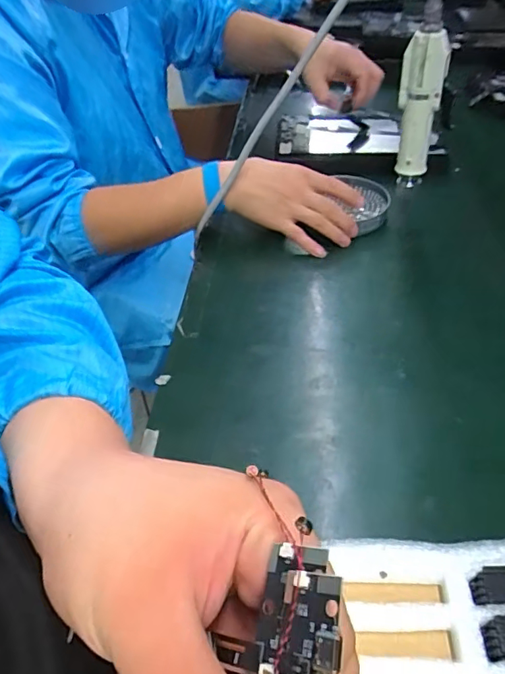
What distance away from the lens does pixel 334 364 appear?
45.5cm

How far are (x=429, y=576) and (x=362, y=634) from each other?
47 millimetres

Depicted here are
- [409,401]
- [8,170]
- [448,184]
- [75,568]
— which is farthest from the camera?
[448,184]

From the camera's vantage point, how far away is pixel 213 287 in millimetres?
544

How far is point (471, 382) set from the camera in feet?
1.40

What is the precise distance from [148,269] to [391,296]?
42.4cm

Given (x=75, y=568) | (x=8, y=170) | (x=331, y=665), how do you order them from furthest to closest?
(x=8, y=170)
(x=75, y=568)
(x=331, y=665)

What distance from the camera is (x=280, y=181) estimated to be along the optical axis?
57.8cm

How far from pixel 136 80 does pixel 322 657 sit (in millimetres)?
768

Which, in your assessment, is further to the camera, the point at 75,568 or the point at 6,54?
the point at 6,54

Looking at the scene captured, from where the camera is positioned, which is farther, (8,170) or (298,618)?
(8,170)

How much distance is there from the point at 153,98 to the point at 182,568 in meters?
0.76

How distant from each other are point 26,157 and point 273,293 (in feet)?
1.03

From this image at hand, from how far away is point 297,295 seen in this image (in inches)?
20.63

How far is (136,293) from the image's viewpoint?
0.79 meters

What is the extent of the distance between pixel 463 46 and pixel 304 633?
1.56 meters

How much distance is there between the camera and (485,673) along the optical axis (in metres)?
0.23

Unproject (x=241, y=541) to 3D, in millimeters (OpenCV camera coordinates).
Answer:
(-3, 65, 155)

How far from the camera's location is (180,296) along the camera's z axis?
2.581 feet

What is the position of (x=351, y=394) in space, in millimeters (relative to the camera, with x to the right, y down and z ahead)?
(86, 50, 423)

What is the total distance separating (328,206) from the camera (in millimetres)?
568

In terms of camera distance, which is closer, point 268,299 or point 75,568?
point 75,568

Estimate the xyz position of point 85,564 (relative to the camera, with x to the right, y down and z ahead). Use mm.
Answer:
(-51, 70, 150)
